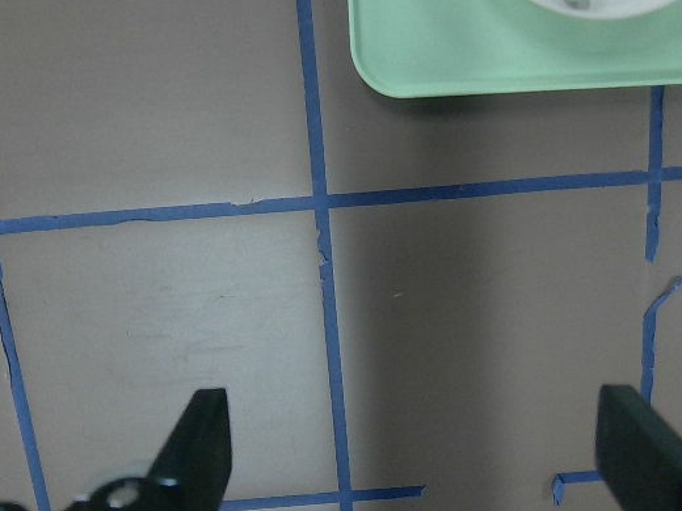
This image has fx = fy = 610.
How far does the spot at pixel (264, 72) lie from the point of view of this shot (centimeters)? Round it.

42 cm

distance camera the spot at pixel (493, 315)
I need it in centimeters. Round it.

45 cm

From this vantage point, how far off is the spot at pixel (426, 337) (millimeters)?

460 mm

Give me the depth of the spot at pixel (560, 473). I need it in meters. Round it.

0.48 m

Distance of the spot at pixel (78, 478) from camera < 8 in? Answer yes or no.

no

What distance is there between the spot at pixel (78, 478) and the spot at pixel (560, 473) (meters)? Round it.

0.38 m

